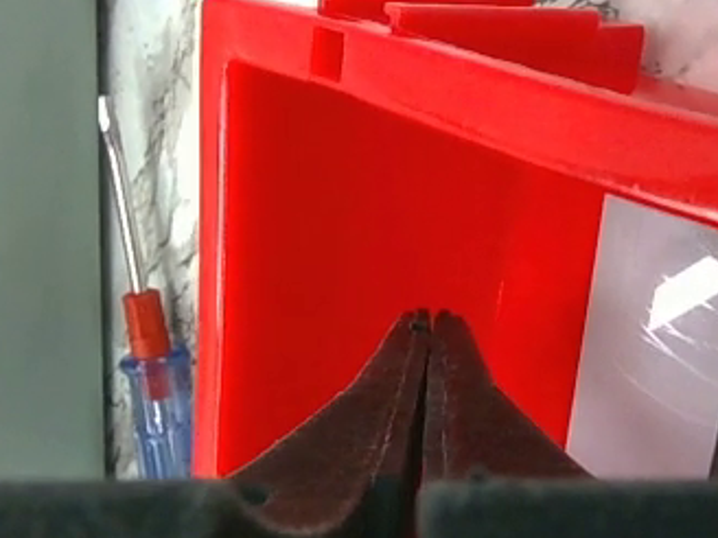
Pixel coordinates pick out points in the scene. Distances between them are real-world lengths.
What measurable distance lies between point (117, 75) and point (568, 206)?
0.726 feet

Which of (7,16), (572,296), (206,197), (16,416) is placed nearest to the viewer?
(206,197)

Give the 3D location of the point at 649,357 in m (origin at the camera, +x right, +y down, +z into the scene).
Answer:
(0.062, 0.019, 0.180)

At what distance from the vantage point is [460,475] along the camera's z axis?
81 millimetres

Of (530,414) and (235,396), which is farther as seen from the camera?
(530,414)

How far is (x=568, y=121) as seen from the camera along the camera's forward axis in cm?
9.4

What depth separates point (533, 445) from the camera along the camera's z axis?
0.290 ft

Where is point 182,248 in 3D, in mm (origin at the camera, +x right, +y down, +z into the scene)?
(-65, -8, 330)

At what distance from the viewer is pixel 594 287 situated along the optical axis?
7.38 inches

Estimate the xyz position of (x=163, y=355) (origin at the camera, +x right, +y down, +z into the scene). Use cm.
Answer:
(-7.2, 3.2, 33.6)

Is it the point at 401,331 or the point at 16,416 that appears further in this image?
the point at 16,416

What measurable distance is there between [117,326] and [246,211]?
246mm

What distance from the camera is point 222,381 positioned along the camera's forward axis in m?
0.176

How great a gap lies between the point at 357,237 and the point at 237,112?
0.039 meters

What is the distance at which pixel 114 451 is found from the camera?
0.419 metres

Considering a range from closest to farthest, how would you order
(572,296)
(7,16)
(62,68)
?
1. (572,296)
2. (7,16)
3. (62,68)

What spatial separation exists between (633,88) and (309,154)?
0.210 feet

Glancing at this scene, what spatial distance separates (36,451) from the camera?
15.31 inches

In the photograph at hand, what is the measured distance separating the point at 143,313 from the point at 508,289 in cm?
17.4

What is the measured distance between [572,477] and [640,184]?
32 millimetres

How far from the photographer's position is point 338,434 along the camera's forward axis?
0.311ft

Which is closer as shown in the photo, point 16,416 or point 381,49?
point 381,49

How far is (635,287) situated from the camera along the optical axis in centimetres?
17.9
